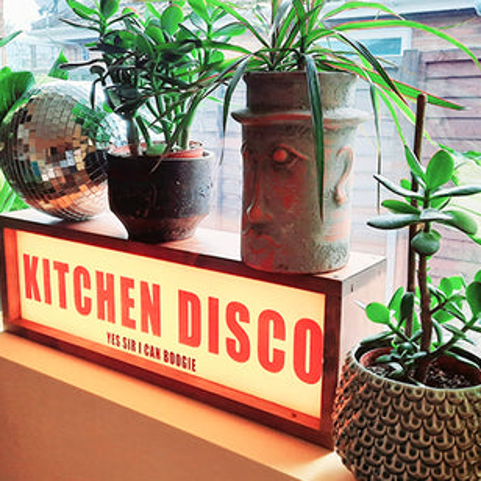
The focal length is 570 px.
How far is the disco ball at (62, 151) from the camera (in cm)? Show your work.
Opposite edges: (62, 80), (62, 220)
True size ≈ 23.1 cm
Size in pixels = 220 - 80 = 140 px
Distance from the camera = focal length * true size / size in pixels = 570 * 23.1 / 140 = 94.0 cm
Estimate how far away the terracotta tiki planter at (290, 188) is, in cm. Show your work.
Opposite edges: (298, 71), (298, 274)
True size ≈ 24.5 cm
Size in pixels = 274 - 71 = 203 px
Distance from the camera = focal length * true size / size in pixels = 570 * 24.5 / 203 = 68.8 cm
